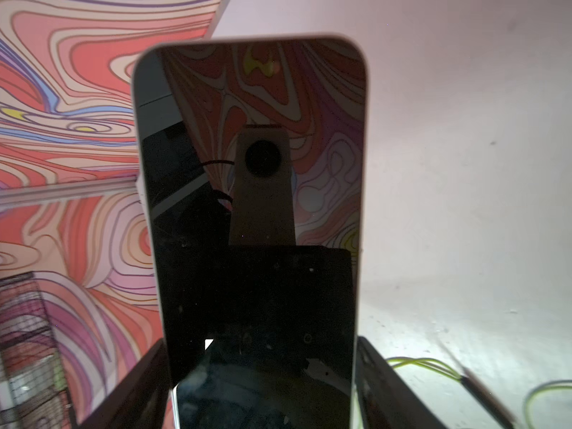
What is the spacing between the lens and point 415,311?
0.221m

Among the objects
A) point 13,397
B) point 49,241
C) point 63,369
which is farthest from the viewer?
point 49,241

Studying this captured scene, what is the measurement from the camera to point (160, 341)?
8.5 cm

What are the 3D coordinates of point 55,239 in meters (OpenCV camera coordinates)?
(-0.629, 0.064, 0.594)

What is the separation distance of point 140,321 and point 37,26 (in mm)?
679

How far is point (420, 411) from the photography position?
64 millimetres

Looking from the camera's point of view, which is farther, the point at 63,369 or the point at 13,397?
the point at 63,369

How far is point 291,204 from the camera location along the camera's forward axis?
0.288ft

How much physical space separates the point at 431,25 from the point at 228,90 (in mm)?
176

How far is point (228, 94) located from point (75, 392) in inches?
32.77

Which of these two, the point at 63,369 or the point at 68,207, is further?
the point at 68,207

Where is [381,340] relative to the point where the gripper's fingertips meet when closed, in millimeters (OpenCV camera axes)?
(102, 66, 154)

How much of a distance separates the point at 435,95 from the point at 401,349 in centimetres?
20.4

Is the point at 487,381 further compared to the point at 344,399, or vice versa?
the point at 487,381

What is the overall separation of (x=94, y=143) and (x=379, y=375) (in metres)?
0.681

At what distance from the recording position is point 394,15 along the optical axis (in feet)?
0.624

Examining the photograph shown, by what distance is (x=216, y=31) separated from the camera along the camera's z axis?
13.02 inches

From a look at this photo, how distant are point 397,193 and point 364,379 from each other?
6.26 inches

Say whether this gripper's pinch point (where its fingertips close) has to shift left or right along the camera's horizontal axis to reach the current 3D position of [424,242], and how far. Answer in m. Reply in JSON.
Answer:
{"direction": "right", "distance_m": 0.119}

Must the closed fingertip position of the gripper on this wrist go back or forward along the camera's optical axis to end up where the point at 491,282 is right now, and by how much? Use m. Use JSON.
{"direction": "forward", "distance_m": 0.089}

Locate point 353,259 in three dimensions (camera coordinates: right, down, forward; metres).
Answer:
(0.024, 0.016, 0.092)

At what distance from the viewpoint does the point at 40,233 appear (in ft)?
1.888

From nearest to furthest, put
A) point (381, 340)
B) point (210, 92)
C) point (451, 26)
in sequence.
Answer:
point (210, 92)
point (451, 26)
point (381, 340)

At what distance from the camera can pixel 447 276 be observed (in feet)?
0.659

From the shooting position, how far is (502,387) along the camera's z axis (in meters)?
0.191

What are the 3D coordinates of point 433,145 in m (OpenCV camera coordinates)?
(0.108, -0.048, 0.190)

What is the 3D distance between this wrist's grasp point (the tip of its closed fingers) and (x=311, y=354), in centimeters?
1.8
